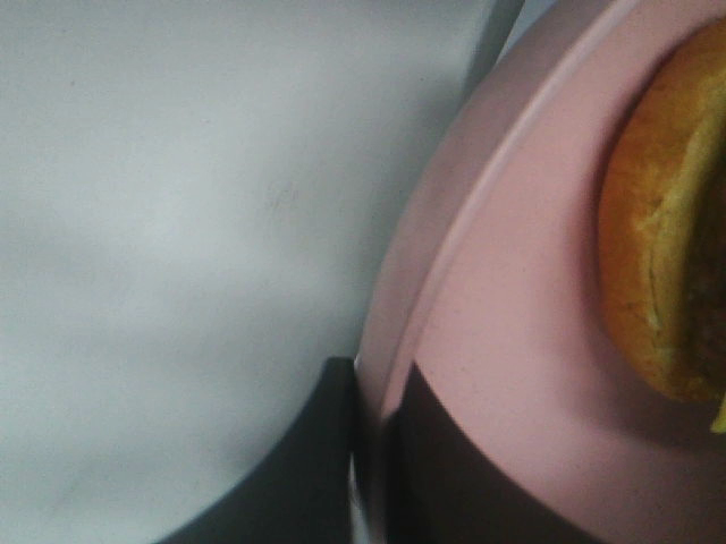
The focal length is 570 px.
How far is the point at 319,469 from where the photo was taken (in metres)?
0.076

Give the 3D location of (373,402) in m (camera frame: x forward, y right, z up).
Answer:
(0.097, 0.002, -0.026)

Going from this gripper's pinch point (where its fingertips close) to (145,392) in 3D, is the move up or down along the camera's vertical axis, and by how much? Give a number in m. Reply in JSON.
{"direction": "down", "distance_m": 0.021}

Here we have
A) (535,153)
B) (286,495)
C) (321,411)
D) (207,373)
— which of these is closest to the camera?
(286,495)

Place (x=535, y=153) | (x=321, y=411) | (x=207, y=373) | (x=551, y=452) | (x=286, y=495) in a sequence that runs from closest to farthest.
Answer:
(x=286, y=495) → (x=321, y=411) → (x=535, y=153) → (x=551, y=452) → (x=207, y=373)

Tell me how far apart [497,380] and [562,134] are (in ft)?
0.196

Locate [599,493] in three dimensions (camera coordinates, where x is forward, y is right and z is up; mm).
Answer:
(162, 67, -69)

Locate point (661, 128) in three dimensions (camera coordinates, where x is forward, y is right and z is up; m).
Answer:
(0.128, 0.067, 0.027)

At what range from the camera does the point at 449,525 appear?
63 mm

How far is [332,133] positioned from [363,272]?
0.212 ft

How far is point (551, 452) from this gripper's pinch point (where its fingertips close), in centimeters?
6.4

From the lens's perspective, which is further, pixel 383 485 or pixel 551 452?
pixel 551 452

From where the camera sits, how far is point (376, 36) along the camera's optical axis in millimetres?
229

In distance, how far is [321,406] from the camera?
3.70 inches

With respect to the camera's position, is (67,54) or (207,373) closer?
(67,54)

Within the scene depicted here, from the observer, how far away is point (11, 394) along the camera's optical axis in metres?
0.186

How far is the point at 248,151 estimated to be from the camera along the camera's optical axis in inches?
8.28

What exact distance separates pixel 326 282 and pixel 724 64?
163 mm

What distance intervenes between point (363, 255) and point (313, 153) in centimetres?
5.3

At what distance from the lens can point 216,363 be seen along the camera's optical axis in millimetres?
225

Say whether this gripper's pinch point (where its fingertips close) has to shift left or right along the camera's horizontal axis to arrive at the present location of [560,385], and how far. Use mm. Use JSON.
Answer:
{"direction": "right", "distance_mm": 52}

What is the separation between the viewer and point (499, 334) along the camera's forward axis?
135 mm

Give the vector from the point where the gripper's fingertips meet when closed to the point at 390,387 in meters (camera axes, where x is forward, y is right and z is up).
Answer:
(-0.026, 0.004, 0.009)

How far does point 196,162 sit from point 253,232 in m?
0.035

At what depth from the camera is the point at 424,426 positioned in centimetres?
8.8

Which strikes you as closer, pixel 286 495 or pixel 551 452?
pixel 286 495

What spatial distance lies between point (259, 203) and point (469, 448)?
0.153m
